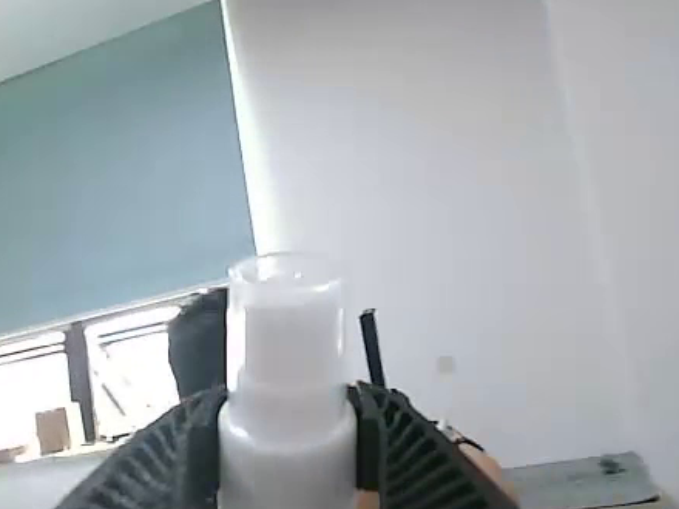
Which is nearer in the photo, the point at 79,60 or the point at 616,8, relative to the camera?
the point at 616,8

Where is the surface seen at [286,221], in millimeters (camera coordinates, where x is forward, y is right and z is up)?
(2138, -163, 102)

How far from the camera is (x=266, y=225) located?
2163 millimetres

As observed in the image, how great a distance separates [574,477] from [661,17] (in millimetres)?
1140

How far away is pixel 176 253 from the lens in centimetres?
225.8

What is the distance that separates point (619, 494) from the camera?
155.8 cm

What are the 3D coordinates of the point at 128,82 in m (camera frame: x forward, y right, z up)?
(2.366, -0.711, 0.580)

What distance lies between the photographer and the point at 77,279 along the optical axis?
238.4 centimetres

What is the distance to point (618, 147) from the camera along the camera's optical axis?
5.775 feet

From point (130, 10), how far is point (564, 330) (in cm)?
164.5

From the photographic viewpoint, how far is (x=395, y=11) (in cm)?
207.2

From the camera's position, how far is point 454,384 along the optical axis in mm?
1945

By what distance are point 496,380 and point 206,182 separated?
1080mm

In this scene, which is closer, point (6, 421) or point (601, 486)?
point (601, 486)

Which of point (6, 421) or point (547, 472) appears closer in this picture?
point (547, 472)

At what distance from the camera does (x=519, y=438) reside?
187.6 cm

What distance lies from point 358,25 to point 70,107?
1063mm

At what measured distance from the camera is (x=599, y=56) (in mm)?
1801

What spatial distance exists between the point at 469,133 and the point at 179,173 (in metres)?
0.937

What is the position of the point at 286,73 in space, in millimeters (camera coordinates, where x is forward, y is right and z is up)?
(2174, -165, 559)

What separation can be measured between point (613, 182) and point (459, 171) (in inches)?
15.96
